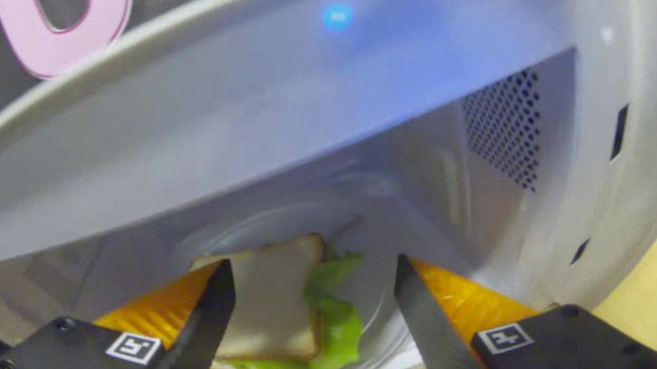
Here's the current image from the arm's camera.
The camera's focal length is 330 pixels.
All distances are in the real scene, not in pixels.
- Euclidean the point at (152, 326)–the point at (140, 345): 1.9 centimetres
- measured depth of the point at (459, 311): 9.2 centimetres
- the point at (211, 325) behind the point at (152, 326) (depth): 2.7 centimetres
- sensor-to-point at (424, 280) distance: 12.2 centimetres
